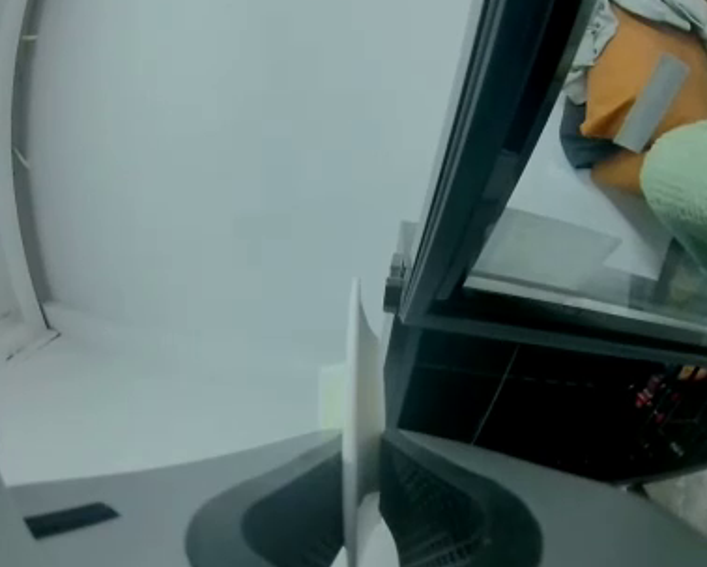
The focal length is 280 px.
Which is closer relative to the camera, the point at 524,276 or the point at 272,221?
the point at 524,276

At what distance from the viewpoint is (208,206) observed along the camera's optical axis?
789mm

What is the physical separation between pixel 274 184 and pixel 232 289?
0.360 m

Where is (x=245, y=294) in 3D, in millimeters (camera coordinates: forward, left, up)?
(881, 343, -34)

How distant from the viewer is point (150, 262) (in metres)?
0.894

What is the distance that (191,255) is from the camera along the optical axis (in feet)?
2.817

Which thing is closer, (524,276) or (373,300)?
(524,276)

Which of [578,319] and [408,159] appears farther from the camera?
[408,159]

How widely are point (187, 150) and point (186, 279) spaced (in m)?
0.412

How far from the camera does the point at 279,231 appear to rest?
78.5 cm

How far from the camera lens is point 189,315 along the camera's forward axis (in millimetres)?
948

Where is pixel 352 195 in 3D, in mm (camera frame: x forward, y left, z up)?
(718, 4, 228)

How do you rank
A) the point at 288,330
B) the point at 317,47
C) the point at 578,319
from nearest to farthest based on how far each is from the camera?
the point at 578,319 < the point at 317,47 < the point at 288,330

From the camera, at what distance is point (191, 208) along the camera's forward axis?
2.620 feet

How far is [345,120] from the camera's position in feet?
2.132

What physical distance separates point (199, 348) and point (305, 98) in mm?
915

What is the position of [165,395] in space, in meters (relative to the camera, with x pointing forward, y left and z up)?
(0.923, 0.710, -0.409)

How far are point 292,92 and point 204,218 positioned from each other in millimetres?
435

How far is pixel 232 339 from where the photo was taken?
3.140 feet

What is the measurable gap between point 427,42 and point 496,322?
69.7 centimetres

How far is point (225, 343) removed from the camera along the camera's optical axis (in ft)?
3.182

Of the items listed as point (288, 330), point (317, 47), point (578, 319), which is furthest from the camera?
point (288, 330)

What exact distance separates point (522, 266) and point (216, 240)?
0.844m
